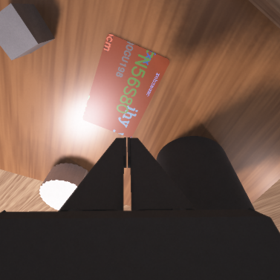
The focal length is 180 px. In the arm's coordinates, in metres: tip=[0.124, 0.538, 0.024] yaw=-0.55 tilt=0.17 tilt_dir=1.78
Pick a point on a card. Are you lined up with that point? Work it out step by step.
Card: at (123, 85)
Where the gripper would land: (134, 100)
Offset right in the picture ~ -0.010 m
Offset up in the picture ~ 0.014 m
Picture right, in the arm's axes = (cos(yaw), sin(yaw)) = (cos(-0.55), sin(-0.55)) = (0.853, -0.523)
Picture up, in the arm's axes = (-sin(yaw), cos(yaw)) = (0.523, 0.853)
Move = offset right * picture right + offset up * picture up = -0.010 * (0.853, -0.523) + 0.014 * (0.523, 0.853) = (-0.001, 0.017) m
New position = tip + move = (0.124, 0.538) + (-0.001, 0.017) = (0.123, 0.555) m
Distance to move = sqrt((-0.001)**2 + 0.017**2) = 0.017 m
Lined up (within 0.02 m)? 0.017 < 0.02, so yes
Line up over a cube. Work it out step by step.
Cube: at (19, 30)
Where the gripper would land: (134, 100)
Offset right in the picture ~ -0.076 m
Offset up in the picture ~ 0.060 m
Picture right, in the arm's axes = (cos(yaw), sin(yaw)) = (cos(-0.55), sin(-0.55)) = (0.853, -0.523)
Picture up, in the arm's axes = (-sin(yaw), cos(yaw)) = (0.523, 0.853)
Move = offset right * picture right + offset up * picture up = -0.076 * (0.853, -0.523) + 0.060 * (0.523, 0.853) = (-0.033, 0.091) m
New position = tip + move = (0.124, 0.538) + (-0.033, 0.091) = (0.091, 0.629) m
Distance to move = sqrt((-0.033)**2 + 0.091**2) = 0.097 m
Already lined up (within 0.02 m)? 0.097 >= 0.02, so no
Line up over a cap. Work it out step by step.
Cap: at (61, 183)
Where the gripper would land: (134, 100)
Offset right in the picture ~ -0.077 m
Offset up in the picture ~ -0.093 m
Picture right, in the arm's axes = (cos(yaw), sin(yaw)) = (cos(-0.55), sin(-0.55)) = (0.853, -0.523)
Picture up, in the arm's axes = (-sin(yaw), cos(yaw)) = (0.523, 0.853)
Move = offset right * picture right + offset up * picture up = -0.077 * (0.853, -0.523) + (-0.093) * (0.523, 0.853) = (-0.114, -0.039) m
New position = tip + move = (0.124, 0.538) + (-0.114, -0.039) = (0.010, 0.499) m
Distance to move = sqrt((-0.114)**2 + (-0.039)**2) = 0.120 m
Already lined up (within 0.02 m)? 0.120 >= 0.02, so no
